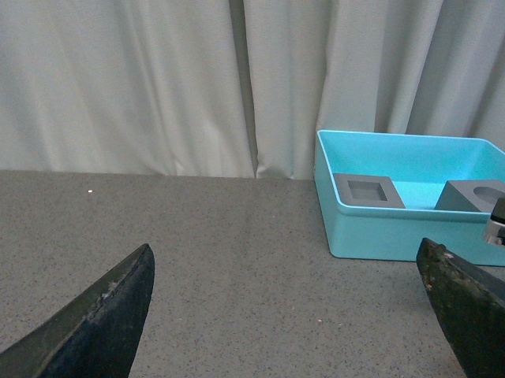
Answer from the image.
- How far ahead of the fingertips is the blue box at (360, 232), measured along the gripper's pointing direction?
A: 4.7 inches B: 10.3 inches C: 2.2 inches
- B
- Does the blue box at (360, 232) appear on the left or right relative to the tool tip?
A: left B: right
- B
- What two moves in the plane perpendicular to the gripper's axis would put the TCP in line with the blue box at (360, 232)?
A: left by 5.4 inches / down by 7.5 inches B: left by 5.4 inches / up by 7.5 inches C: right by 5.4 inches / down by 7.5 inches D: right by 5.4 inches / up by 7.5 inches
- C
